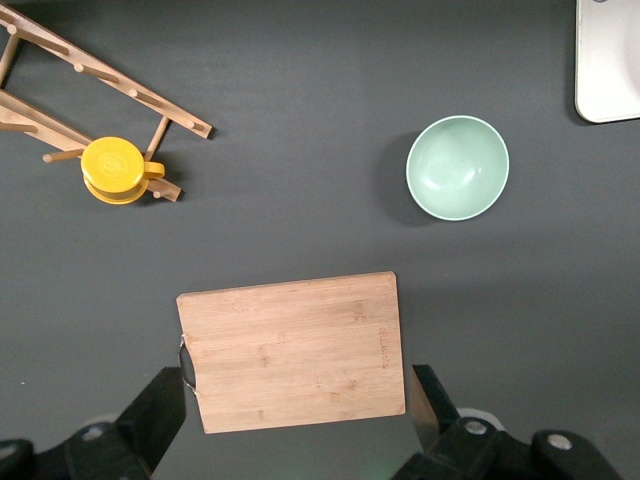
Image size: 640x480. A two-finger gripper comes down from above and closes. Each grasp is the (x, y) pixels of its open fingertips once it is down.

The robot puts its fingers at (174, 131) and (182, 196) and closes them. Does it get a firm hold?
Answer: No

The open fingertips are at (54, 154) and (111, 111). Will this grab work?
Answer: No

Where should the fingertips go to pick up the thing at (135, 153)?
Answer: [[84, 187], [136, 139]]

